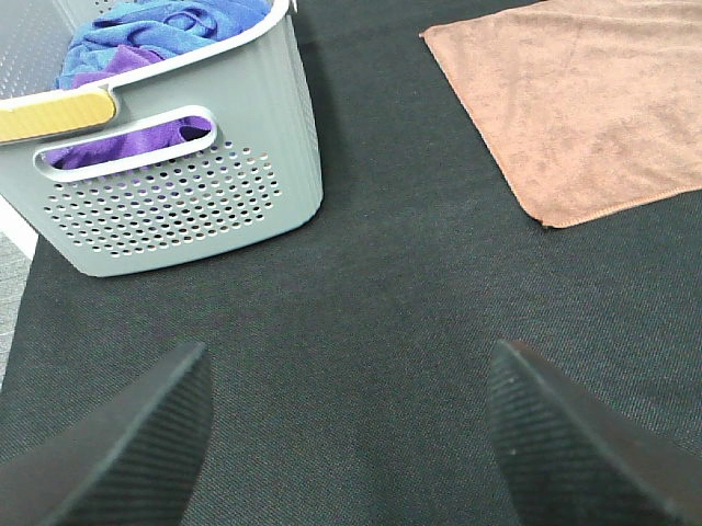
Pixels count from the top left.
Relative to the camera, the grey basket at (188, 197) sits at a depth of 0.40 m.
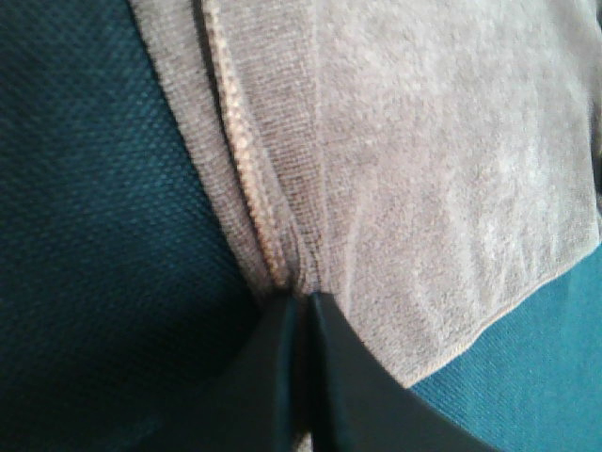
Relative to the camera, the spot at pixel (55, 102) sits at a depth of 0.08 m.
